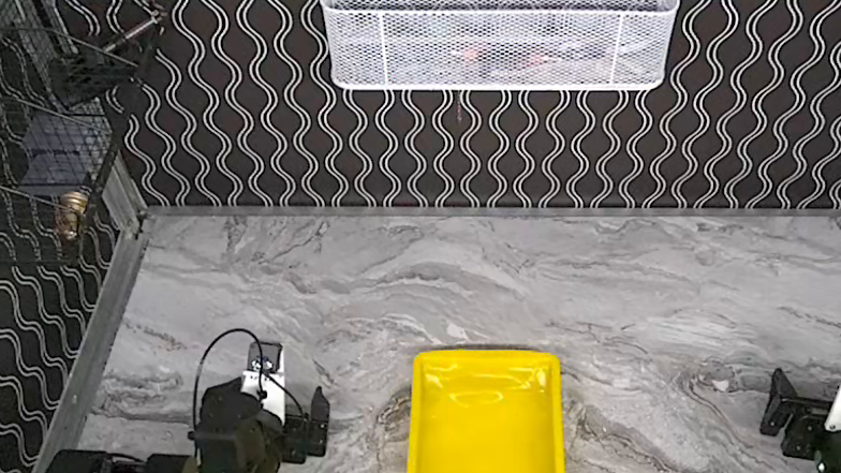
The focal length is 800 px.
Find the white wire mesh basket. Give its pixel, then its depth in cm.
(490, 4), 60.6 cm
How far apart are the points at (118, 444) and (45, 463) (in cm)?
11.9
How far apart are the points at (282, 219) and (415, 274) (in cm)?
23.3
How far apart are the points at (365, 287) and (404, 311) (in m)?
0.077
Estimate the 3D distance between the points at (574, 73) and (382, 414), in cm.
47.5
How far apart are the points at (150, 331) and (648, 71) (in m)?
0.734
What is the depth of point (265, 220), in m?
1.222
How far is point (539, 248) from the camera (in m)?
1.189
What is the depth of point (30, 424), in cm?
100.3
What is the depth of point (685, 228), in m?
1.217
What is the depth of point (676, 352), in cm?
106.8
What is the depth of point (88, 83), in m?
0.936
